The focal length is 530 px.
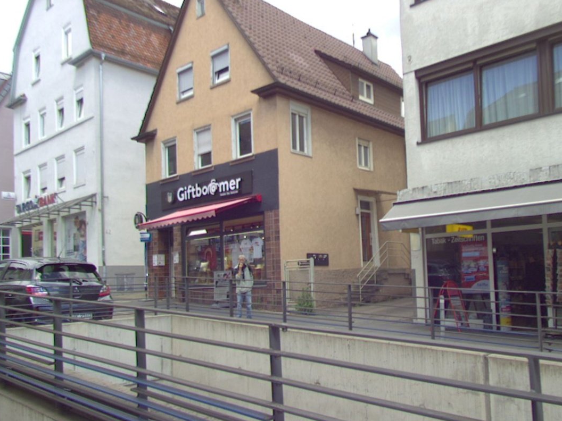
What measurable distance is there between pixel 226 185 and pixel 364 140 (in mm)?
5715

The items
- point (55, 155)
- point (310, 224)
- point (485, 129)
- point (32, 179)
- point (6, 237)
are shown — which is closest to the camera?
point (485, 129)

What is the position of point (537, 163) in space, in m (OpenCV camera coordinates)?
(5.37, -0.94, 11.05)

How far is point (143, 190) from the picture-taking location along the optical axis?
2556cm

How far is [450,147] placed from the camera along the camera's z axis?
12.5m

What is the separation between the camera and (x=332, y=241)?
17760 millimetres

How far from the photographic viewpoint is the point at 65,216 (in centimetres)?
2581

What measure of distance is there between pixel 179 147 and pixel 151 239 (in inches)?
146

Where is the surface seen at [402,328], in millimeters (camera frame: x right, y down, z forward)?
(2806, 2659, 12092)

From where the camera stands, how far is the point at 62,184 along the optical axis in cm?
2688

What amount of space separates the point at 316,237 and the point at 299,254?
40.9 inches

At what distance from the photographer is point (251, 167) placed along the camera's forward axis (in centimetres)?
1710

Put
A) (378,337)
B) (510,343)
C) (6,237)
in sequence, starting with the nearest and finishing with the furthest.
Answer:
1. (510,343)
2. (378,337)
3. (6,237)

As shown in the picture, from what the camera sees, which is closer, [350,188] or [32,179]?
[350,188]

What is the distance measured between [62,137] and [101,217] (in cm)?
541

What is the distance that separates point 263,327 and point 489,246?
17.9 feet

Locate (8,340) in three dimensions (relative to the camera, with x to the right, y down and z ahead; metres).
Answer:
(-4.90, 2.28, 9.54)

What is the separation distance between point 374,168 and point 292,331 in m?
9.98

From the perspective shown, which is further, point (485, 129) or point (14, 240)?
point (14, 240)

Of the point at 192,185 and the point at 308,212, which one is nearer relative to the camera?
the point at 308,212

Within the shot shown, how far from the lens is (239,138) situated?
17841 mm

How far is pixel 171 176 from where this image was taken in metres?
22.0

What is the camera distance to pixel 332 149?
60.3 ft
